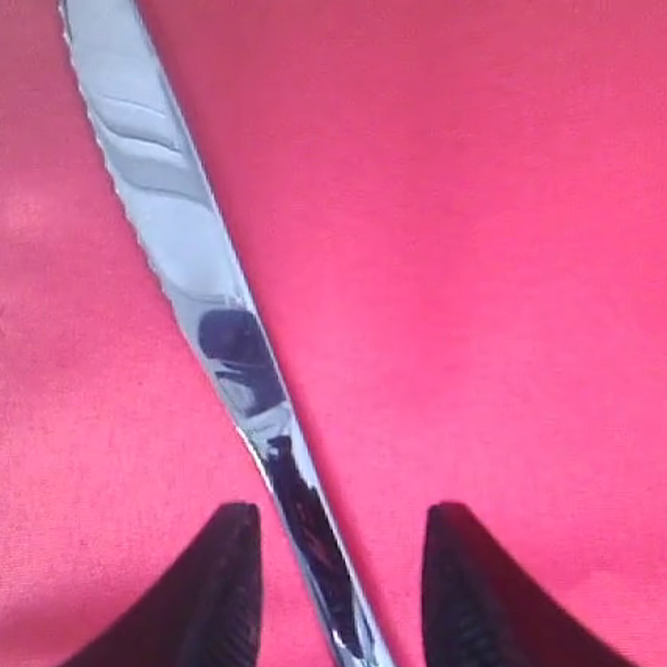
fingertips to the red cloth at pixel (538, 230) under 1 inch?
No
